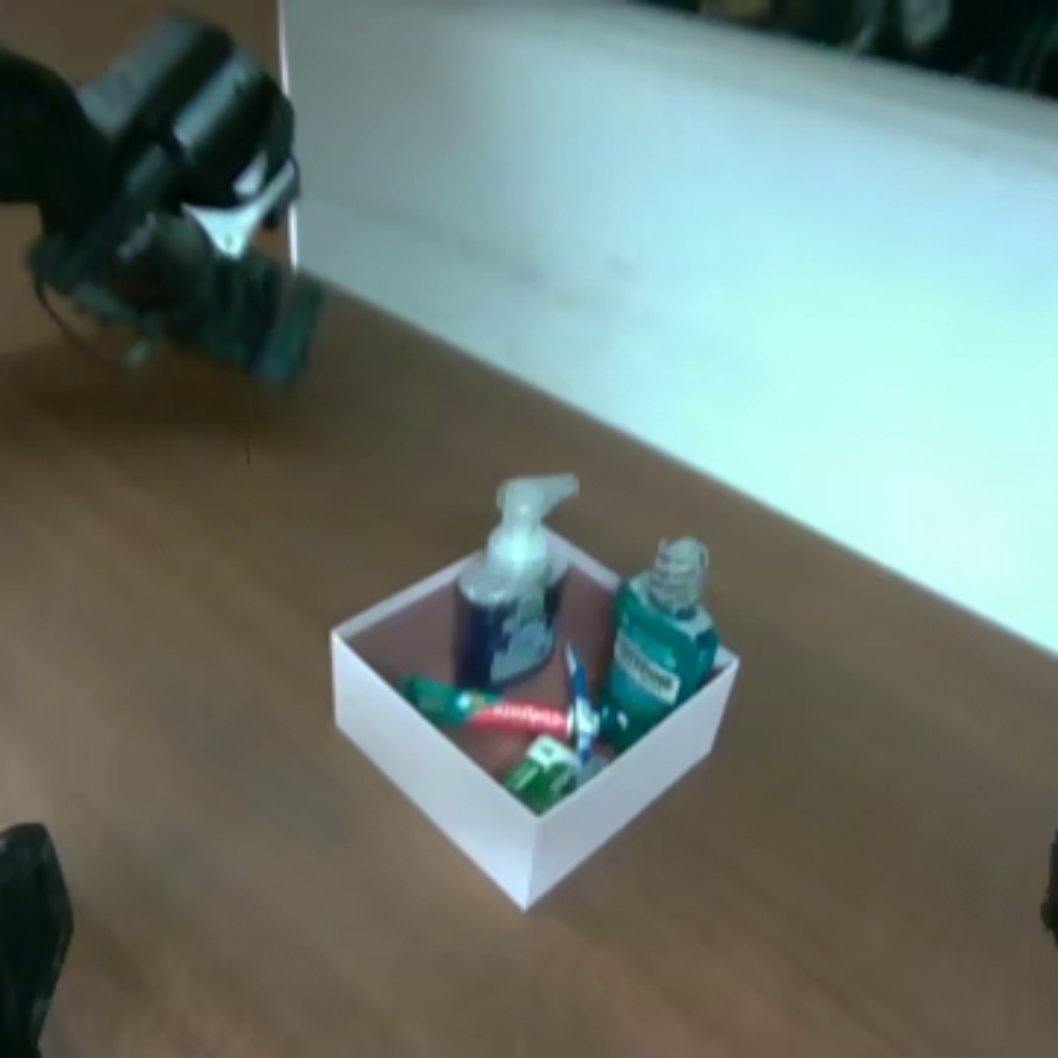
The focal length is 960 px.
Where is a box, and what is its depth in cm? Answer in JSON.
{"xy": [527, 850], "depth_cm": 53.7}
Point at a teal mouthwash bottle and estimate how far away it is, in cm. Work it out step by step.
Location: (665, 627)
Edges: (615, 639), (714, 649)
Size in the image = sqrt((714 - 615)^2 + (649 - 639)^2) = 100 px
Real size: about 6.7 cm
Distance = focal length * real size / size in the image = 960 * 6.7 / 100 = 64.3 cm
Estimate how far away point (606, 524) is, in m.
0.90
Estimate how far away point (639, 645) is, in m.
0.62
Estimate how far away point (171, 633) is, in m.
0.73
